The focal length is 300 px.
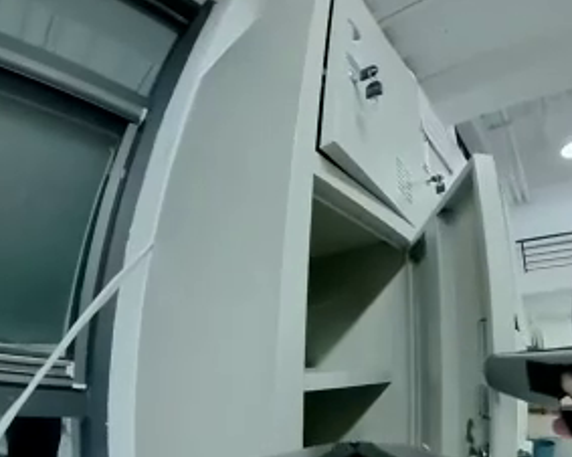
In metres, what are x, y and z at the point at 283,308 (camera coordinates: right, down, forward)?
(-0.003, 0.068, 0.259)

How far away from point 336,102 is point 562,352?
0.350 metres

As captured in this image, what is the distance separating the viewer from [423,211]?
0.541m

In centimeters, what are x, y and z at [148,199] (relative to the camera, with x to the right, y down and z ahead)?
(-34.2, -8.0, 77.8)

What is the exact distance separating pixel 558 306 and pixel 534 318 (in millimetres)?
533

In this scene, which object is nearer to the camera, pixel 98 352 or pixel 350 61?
pixel 350 61

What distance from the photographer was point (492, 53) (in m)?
1.515

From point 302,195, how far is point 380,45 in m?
0.456

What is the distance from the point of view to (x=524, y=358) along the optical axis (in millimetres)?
134

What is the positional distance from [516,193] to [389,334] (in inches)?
263.89

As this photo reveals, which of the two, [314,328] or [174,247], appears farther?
[314,328]

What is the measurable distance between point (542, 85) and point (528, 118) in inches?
143.60

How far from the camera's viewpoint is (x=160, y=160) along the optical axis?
0.807 meters

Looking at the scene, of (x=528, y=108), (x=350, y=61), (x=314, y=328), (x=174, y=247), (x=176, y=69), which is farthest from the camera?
(x=528, y=108)

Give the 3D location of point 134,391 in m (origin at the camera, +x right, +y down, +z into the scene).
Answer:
(-0.297, 0.284, 0.510)

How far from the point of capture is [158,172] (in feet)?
2.545

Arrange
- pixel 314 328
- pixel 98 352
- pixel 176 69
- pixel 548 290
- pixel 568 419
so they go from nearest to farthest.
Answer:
1. pixel 568 419
2. pixel 314 328
3. pixel 98 352
4. pixel 176 69
5. pixel 548 290

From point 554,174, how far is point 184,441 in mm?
6998

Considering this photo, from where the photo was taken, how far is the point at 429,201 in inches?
22.98

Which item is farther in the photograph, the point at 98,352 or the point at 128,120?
the point at 128,120

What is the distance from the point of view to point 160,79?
118.4 cm

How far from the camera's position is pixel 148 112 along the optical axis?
0.987 metres

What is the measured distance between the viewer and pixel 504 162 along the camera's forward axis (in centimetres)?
488.1
